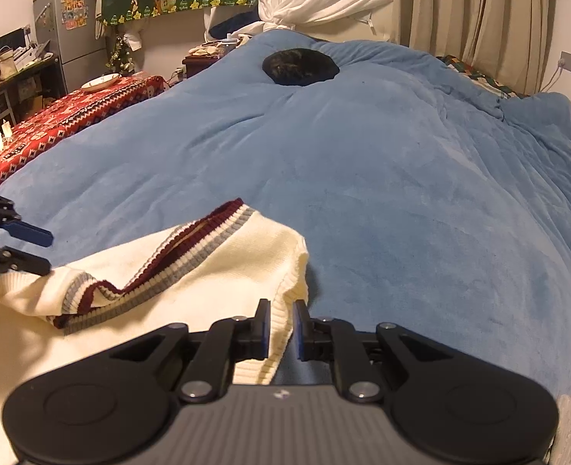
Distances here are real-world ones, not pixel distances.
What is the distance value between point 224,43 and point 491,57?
1509 mm

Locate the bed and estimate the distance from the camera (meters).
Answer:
(368, 176), 0.298 meters

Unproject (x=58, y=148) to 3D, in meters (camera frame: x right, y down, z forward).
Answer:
(-0.488, -0.185, 0.450)

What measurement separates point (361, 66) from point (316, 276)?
986 mm

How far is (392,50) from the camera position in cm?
96.3

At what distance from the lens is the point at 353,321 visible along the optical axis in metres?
0.174

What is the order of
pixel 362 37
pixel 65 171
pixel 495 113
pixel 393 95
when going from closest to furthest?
pixel 65 171
pixel 393 95
pixel 495 113
pixel 362 37

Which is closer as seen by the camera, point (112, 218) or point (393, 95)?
point (112, 218)

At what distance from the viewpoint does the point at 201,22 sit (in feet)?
5.093

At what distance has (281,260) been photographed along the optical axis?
0.598ft

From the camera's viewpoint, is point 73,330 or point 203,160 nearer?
point 73,330

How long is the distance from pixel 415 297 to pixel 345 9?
1569 mm

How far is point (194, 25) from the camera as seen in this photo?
158.2cm

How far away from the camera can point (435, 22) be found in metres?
0.991

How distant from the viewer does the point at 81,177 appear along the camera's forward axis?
1.198 feet

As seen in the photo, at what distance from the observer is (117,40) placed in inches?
72.27

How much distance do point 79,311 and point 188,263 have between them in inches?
3.43

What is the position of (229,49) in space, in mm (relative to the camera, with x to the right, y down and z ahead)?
(-327, -1076, 1415)
